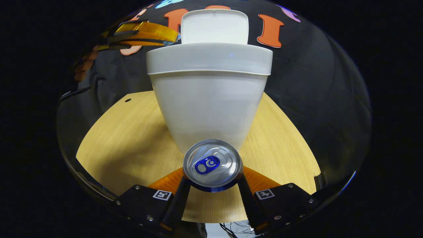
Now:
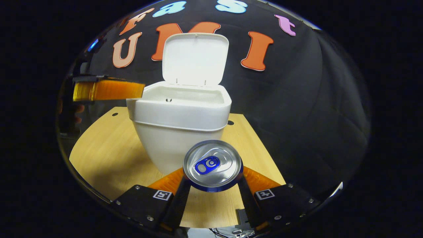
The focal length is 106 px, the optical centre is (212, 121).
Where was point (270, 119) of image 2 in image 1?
[291, 97]
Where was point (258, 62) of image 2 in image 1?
[274, 40]
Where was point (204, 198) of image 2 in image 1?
hidden
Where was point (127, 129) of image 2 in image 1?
[142, 111]
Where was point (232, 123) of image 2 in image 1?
hidden
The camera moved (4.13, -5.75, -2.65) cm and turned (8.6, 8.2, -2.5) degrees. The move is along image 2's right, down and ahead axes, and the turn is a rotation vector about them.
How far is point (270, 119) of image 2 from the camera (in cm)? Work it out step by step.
Same point in image 1: (291, 97)
Lens distortion: too large to triangulate
Depth by eye ≈ 65.6 cm
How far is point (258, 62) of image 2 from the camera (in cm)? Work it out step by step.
Same point in image 1: (274, 40)
Lens distortion: too large to triangulate
Depth by eye ≈ 46.5 cm
